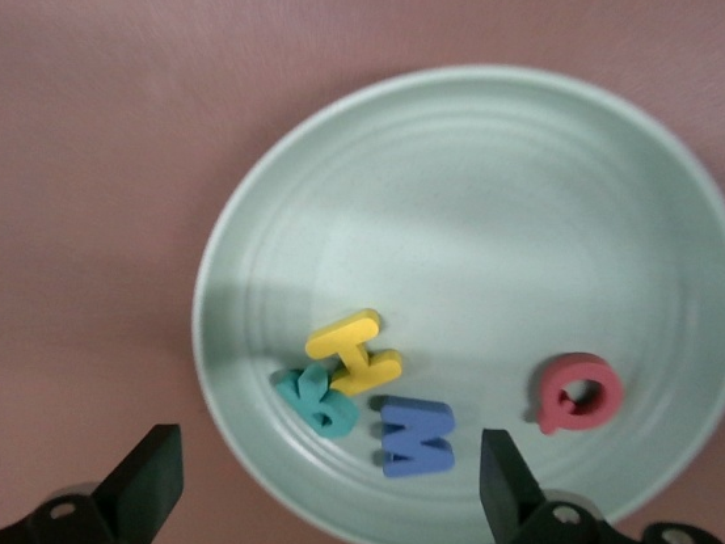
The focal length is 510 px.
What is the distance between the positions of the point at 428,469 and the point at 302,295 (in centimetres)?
9.5

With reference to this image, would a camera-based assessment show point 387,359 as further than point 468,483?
No

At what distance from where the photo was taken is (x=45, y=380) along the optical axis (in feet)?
0.757

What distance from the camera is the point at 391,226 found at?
0.644 ft

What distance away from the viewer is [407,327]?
21.1 centimetres

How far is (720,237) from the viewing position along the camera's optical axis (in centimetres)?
16.8

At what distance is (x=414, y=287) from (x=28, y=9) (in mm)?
174

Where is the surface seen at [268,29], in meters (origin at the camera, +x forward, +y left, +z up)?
(0.177, 0.033, 0.086)

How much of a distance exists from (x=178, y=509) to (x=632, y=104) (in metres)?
0.270

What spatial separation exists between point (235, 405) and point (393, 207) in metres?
0.102

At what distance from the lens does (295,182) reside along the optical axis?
18.5cm

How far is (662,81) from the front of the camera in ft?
0.584

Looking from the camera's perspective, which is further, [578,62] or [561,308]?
[561,308]

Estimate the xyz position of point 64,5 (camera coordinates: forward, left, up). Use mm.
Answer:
(177, 105, 94)

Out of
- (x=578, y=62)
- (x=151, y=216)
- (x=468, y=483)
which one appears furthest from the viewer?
(x=468, y=483)

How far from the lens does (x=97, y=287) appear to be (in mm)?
214

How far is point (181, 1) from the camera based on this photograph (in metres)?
0.175

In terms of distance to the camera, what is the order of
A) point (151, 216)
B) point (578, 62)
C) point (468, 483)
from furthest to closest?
point (468, 483)
point (151, 216)
point (578, 62)

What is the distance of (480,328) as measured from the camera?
0.686 feet

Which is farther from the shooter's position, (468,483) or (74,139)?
(468,483)

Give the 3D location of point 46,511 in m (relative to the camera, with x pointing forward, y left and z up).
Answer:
(0.105, 0.065, -0.049)

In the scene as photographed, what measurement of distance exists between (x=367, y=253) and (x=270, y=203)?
0.042 meters

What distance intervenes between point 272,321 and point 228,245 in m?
0.041
